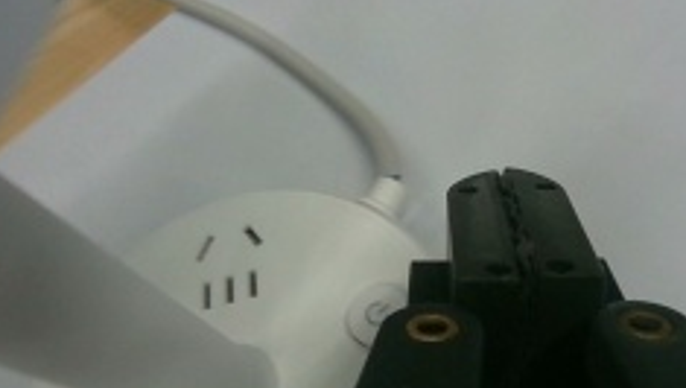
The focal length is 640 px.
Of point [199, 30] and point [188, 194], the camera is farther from point [199, 30].
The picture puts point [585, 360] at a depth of 7.7 cm.
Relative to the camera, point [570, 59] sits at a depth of 21.3 cm.
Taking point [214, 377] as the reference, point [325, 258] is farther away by 3.2 cm.
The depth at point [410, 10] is 24.8 cm.
